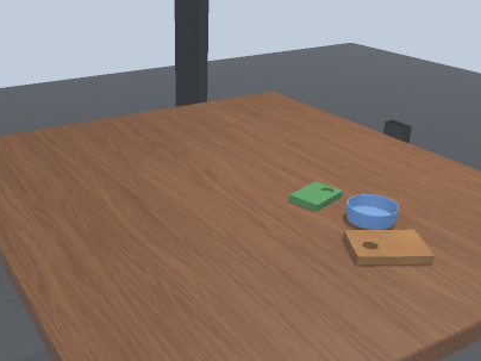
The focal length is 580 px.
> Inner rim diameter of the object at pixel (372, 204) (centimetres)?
6.8
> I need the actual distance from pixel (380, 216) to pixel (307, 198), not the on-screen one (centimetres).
11.5
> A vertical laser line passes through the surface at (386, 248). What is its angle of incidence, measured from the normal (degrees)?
0
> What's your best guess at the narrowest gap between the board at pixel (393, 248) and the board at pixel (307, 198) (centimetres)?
8.0
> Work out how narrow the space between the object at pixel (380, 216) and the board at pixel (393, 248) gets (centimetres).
1.9
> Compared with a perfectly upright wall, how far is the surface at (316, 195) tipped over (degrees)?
89
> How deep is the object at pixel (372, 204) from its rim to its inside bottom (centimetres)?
1.7
